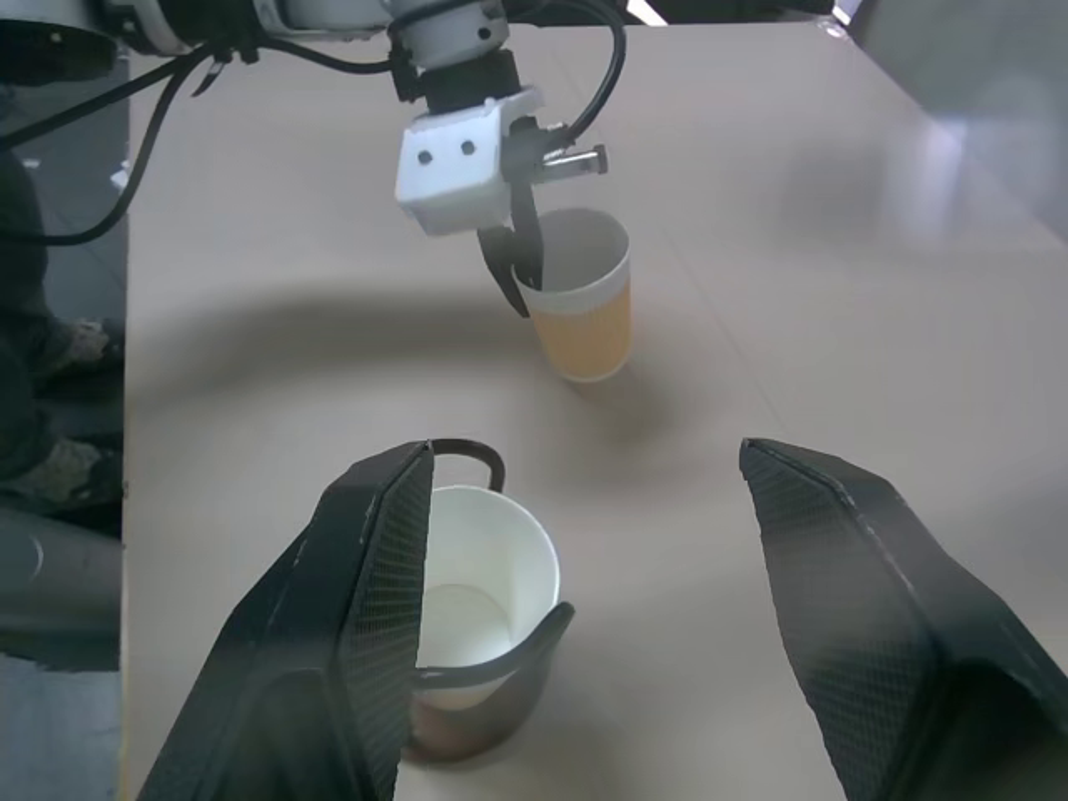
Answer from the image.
What's the distance to the tan paper cup from the camera position, in centimeters?
35.3 centimeters
What's the grasp width for the tan paper cup, in centimeters?
6.0 centimeters
Okay, and how long is the tan paper cup, in centimeters?
10.4 centimeters
